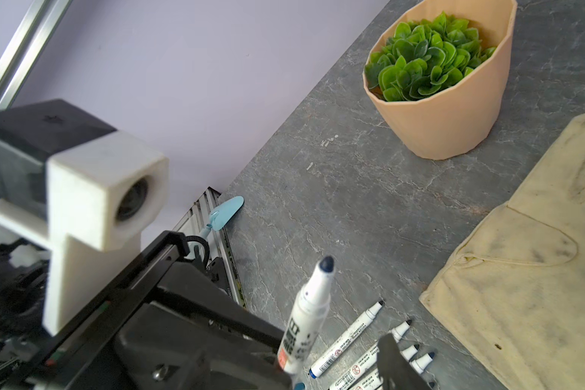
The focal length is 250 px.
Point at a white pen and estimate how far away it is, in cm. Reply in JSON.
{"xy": [365, 319], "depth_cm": 30.6}
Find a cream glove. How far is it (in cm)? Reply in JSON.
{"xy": [541, 291], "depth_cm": 22.7}
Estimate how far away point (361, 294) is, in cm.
32.7
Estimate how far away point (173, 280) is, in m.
0.142
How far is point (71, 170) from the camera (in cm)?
7.3
